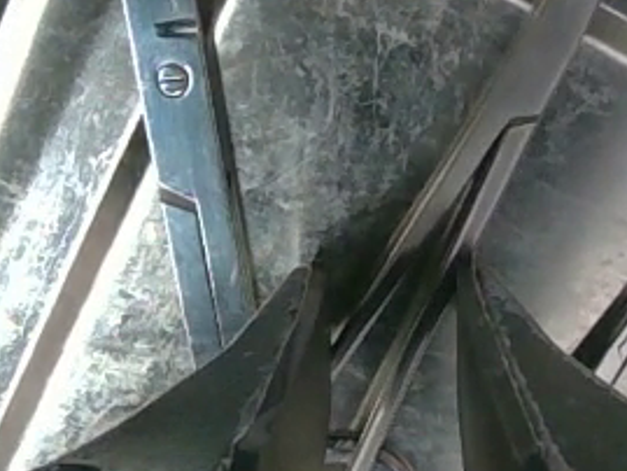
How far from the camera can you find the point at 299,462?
0.332ft

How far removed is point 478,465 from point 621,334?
60 millimetres

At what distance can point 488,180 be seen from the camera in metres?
0.151

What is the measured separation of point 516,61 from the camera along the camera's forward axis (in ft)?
0.476

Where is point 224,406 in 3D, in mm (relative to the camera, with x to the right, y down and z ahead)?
(-8, 15, 94)

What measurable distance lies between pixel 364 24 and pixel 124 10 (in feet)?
0.115

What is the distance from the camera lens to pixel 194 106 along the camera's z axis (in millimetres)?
148

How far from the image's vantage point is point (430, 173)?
0.497 feet

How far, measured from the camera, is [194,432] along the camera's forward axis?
88 mm

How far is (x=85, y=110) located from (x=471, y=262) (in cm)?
6.2

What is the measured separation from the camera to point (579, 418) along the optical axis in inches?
3.48

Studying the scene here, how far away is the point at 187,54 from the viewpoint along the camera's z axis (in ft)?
0.477

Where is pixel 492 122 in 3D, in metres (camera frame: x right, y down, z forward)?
(0.027, -0.017, 0.148)

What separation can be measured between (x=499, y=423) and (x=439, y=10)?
0.072m

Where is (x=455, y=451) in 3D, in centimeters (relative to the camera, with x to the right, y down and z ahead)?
(2.4, 3.5, 16.7)

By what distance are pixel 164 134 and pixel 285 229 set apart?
23 millimetres

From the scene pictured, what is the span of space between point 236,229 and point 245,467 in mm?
78

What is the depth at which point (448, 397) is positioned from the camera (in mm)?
164
